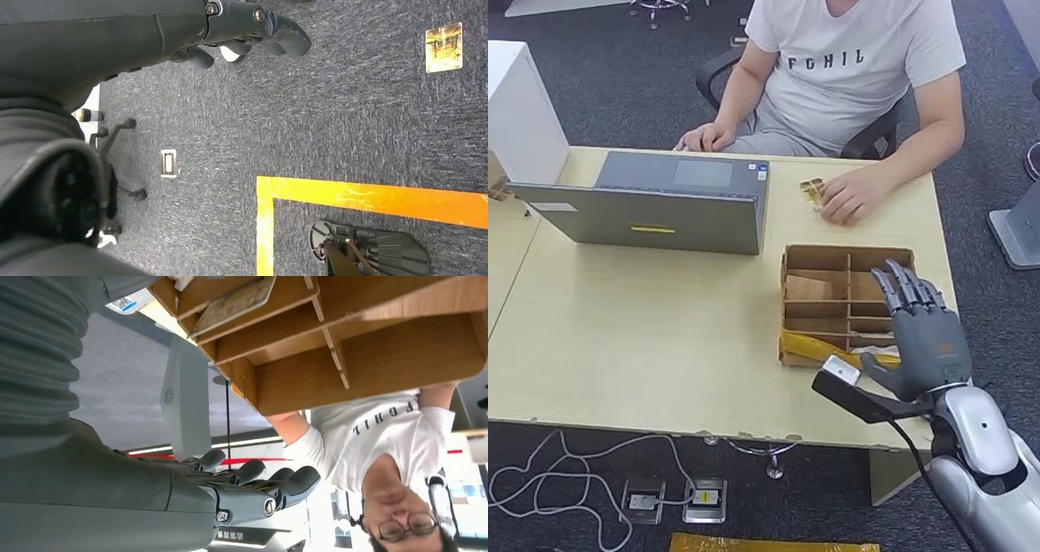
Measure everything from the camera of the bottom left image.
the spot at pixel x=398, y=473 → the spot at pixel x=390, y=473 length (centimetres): 4
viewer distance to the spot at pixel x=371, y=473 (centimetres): 69
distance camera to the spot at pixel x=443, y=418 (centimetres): 71
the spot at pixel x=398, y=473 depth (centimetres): 70
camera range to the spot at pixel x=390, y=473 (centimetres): 68
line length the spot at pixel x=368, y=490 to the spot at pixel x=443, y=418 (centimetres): 30
